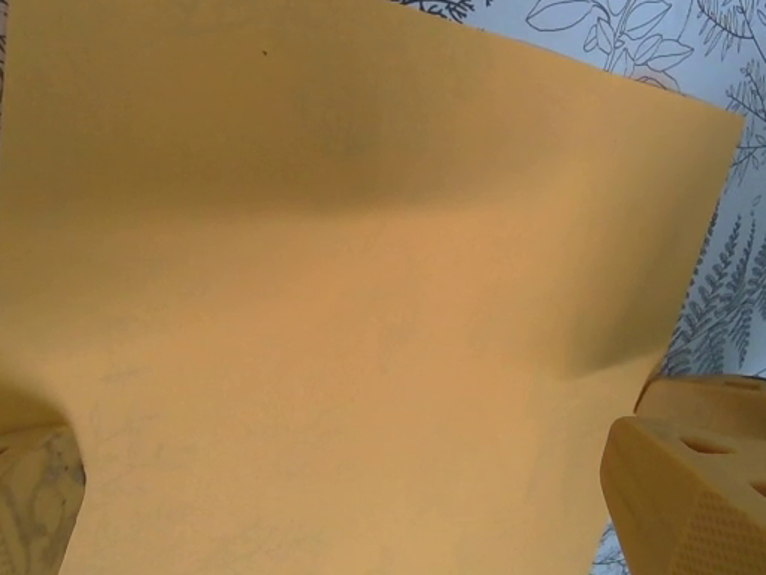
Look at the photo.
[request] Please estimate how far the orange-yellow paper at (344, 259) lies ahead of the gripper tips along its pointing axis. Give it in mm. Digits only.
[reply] 29
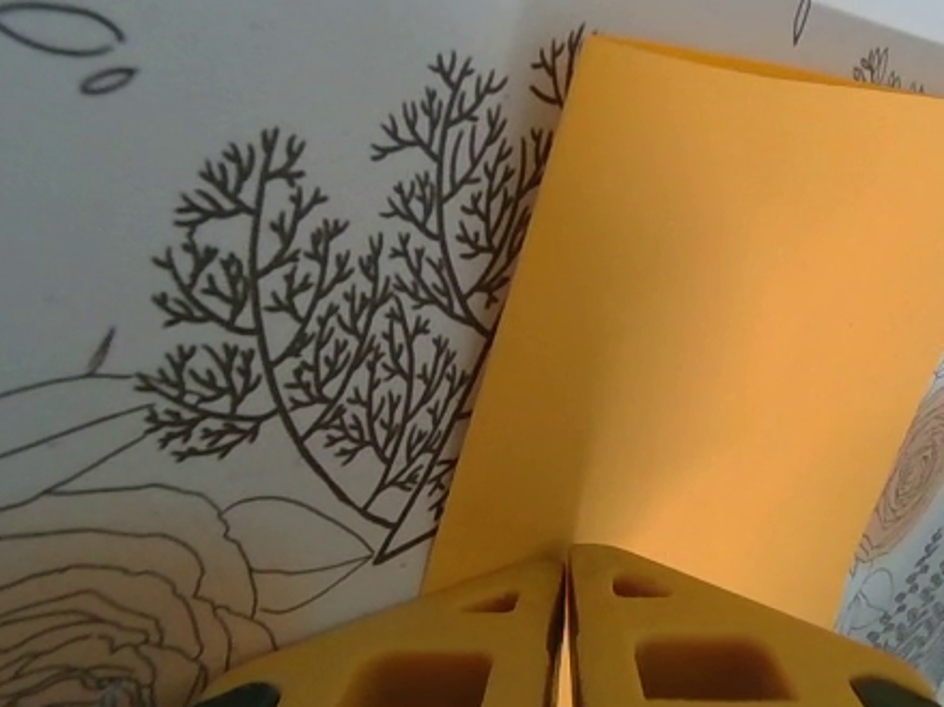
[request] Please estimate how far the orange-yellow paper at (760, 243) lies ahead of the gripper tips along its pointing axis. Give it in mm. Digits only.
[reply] 16
